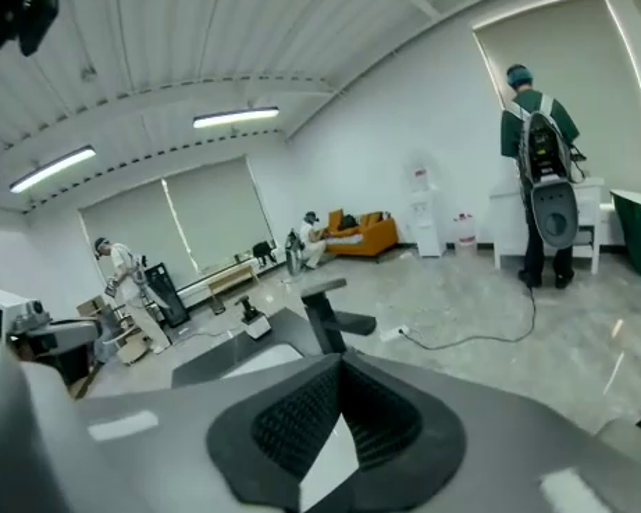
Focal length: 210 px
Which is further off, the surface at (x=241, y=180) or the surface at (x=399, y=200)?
the surface at (x=241, y=180)
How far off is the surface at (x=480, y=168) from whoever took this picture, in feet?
~6.2 ft
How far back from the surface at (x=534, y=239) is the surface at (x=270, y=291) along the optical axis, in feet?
~7.6 ft
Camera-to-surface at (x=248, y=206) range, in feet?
~14.7 ft
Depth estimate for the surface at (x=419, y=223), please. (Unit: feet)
~8.3 ft
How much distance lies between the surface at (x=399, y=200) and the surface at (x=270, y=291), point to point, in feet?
~8.3 ft
